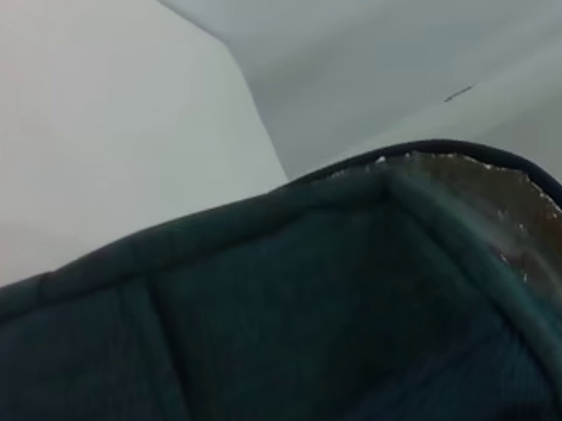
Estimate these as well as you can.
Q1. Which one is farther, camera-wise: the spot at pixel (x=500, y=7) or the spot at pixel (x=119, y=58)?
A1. The spot at pixel (x=500, y=7)

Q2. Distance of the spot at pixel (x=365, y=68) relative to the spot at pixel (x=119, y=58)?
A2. 433 millimetres

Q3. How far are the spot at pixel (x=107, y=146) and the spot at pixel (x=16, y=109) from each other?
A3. 77 millimetres

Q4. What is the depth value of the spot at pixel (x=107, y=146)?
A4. 513 millimetres

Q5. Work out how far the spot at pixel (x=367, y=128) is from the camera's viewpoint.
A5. 1172 millimetres

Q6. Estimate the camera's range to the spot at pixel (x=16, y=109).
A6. 440 millimetres

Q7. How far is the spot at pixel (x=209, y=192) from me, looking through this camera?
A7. 621 millimetres

